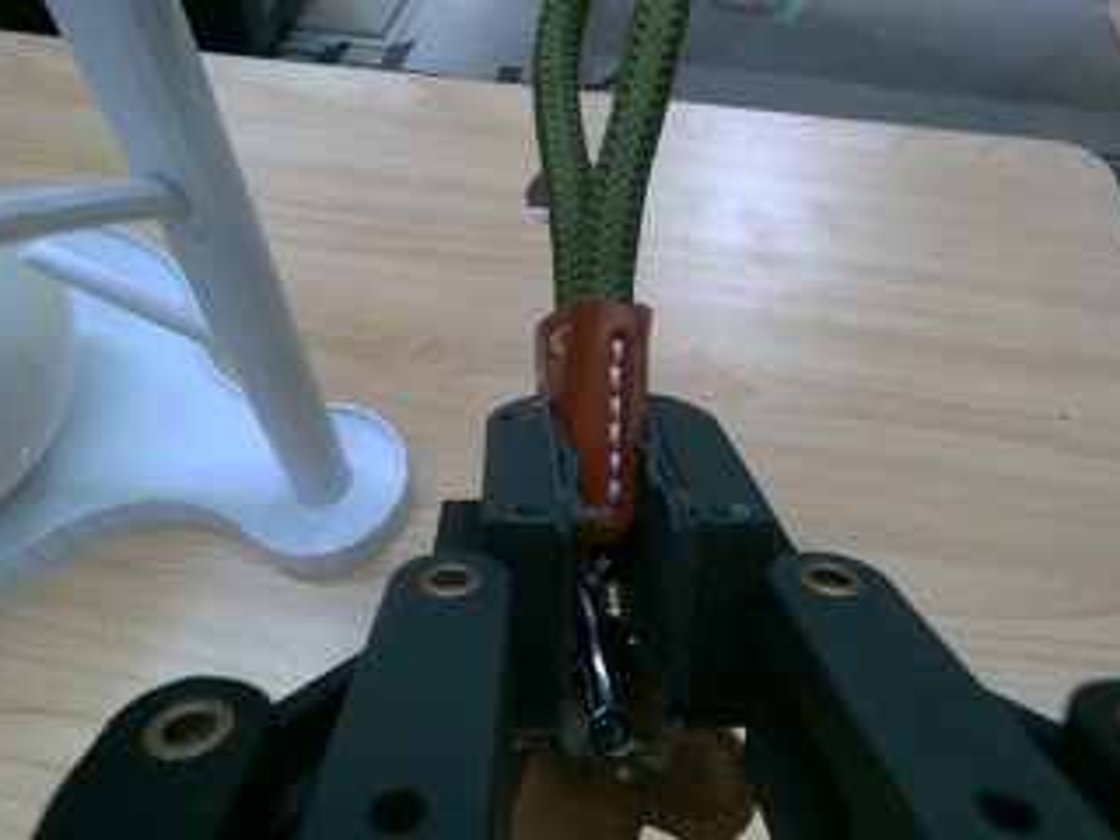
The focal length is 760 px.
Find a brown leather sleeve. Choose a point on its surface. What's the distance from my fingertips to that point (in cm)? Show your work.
Where the fingertips would meet: at (593, 477), depth ≈ 11.2 cm
Brown leather sleeve: at (600, 393), depth ≈ 9.6 cm
Forward = object depth - fingertip depth = 9.6 - 11.2 = -1.6 cm
Right of the fingertips ≈ 0.0 cm
Down from the fingertips ≈ -1.2 cm
Straight-line distance = sqrt(forward^2 + right^2 + down^2) = sqrt((-1.6)^2 + 0.0^2 + (-1.2)^2) = 2.0 cm
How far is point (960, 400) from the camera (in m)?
0.28
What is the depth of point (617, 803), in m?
0.09
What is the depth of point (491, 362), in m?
0.30
